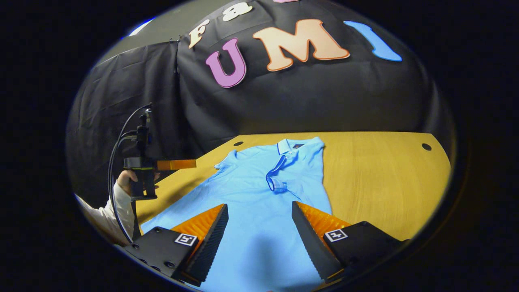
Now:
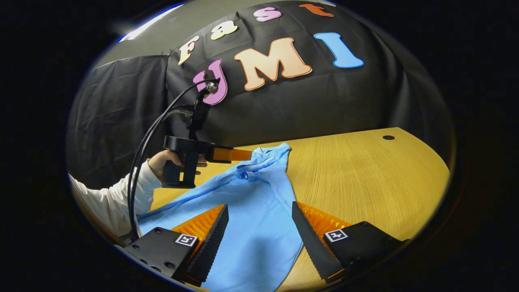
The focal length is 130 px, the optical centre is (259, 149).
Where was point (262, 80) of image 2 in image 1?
[289, 60]
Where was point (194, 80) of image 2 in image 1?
[207, 62]
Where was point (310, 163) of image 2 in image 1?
[350, 171]
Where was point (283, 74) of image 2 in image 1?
[315, 55]
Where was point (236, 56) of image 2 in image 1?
[255, 35]
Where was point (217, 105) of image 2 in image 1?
[234, 88]
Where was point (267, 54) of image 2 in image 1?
[293, 33]
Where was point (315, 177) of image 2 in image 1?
[357, 194]
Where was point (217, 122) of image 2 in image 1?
[234, 107]
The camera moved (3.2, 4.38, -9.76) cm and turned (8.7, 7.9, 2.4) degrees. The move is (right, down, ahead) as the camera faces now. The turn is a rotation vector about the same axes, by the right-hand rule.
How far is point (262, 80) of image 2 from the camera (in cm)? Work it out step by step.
In image 1: (289, 60)
Lens distortion: too large to triangulate
Depth by eye ≈ 57.5 cm
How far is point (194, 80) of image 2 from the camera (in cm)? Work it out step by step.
In image 1: (207, 62)
Lens distortion: too large to triangulate
Depth by eye ≈ 72.4 cm
